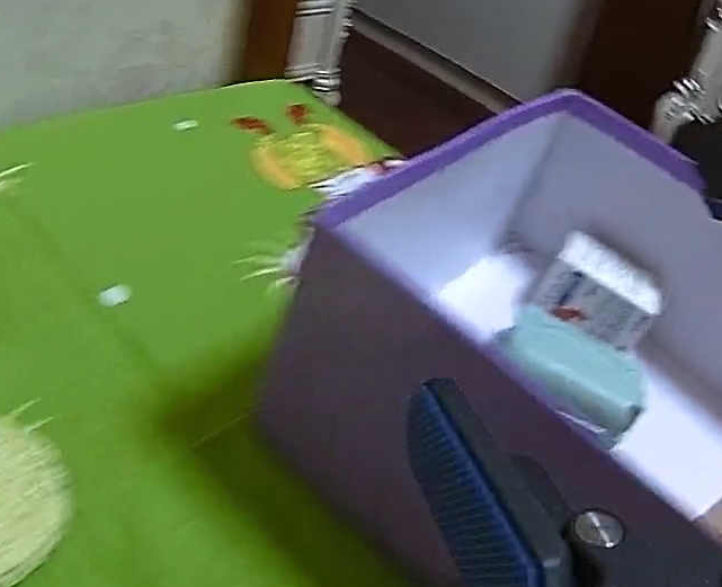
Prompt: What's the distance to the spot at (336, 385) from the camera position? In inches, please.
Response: Approximately 10.0 inches

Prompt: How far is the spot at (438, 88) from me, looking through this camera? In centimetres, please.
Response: Approximately 228.2 centimetres

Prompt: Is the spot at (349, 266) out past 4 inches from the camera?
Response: Yep

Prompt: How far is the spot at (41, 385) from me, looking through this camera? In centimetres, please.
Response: Approximately 28.3 centimetres

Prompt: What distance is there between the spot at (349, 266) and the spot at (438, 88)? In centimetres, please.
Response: Approximately 217.9 centimetres

